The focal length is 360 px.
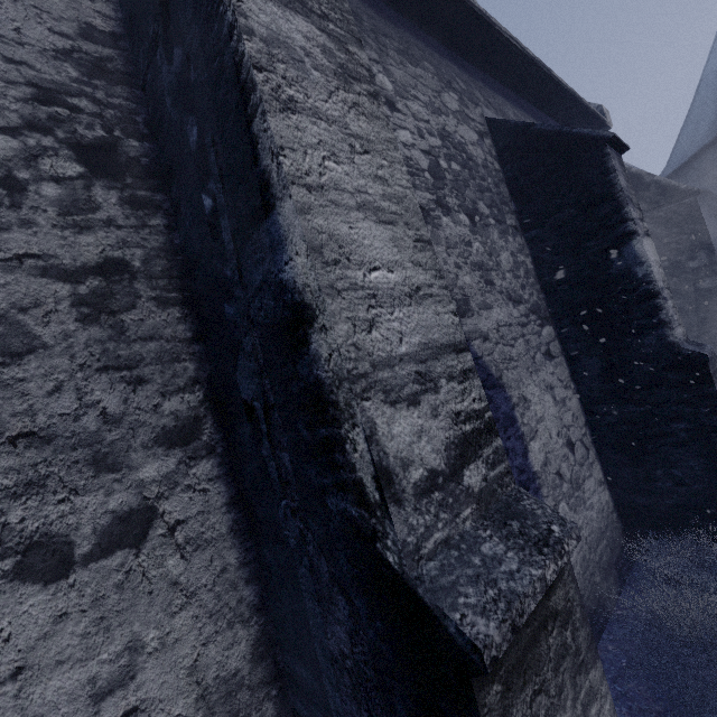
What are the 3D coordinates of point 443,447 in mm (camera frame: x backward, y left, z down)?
(-1131, -267, 281)

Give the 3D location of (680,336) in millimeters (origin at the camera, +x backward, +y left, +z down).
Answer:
(-3840, -3450, -234)

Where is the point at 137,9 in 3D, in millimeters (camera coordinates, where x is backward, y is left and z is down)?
(-1770, 1092, -1723)

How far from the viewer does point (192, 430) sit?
1.67 m

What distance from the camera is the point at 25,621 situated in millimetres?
1207

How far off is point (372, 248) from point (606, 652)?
14.0 feet

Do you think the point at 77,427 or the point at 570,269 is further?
the point at 570,269

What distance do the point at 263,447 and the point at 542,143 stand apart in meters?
4.92

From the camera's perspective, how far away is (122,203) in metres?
1.72

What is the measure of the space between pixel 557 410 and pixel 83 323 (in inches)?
169

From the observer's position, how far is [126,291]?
5.38 feet

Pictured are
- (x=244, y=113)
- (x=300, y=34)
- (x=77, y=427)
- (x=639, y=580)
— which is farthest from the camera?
(x=639, y=580)

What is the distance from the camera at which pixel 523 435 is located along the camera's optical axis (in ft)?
11.3

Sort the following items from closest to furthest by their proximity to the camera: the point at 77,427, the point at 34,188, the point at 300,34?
the point at 300,34 < the point at 77,427 < the point at 34,188

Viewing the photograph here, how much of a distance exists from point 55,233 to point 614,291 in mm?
4908

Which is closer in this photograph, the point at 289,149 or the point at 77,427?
the point at 289,149

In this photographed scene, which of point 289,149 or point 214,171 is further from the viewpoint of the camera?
point 214,171

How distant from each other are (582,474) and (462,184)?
11.5 ft

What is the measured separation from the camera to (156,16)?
1.61 metres

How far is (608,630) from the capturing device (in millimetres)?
3480

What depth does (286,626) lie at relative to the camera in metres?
1.57

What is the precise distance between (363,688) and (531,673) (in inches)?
21.6

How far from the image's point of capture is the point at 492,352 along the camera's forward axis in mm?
3477
